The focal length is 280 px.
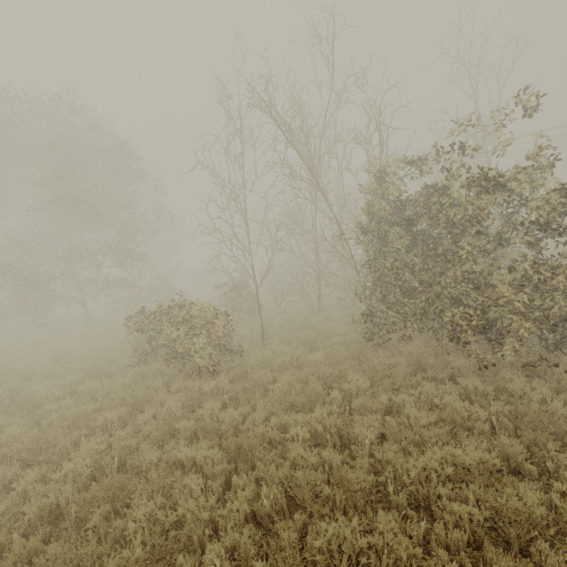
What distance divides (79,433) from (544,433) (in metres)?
9.20

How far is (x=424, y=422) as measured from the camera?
5227 millimetres

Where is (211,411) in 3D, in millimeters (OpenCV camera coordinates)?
(-1630, 2889, 6398)

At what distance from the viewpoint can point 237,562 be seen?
3.44 m

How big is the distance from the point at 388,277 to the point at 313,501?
6.15 meters

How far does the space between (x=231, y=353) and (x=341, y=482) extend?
20.6ft

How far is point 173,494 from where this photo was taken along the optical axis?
4.55 m

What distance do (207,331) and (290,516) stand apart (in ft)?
19.7

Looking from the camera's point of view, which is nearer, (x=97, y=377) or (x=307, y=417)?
(x=307, y=417)

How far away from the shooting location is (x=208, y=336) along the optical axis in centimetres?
939

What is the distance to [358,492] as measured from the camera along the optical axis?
4043mm

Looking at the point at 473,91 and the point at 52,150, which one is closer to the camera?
the point at 52,150

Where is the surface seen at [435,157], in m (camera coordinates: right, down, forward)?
(3.76, -3.12, 7.01)

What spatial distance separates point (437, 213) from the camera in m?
7.15

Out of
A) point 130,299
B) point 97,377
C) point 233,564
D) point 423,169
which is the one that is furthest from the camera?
point 130,299

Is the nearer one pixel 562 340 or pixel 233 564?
pixel 233 564

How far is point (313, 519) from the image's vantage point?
3.83 m

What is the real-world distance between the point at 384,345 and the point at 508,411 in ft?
14.6

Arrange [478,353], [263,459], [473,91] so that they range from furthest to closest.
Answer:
[473,91]
[478,353]
[263,459]

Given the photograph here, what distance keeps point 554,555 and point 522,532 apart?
406 millimetres

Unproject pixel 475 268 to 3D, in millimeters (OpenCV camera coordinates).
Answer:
(5114, -390, 7559)

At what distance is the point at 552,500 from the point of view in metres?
3.91

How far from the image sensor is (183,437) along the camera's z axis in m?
6.07
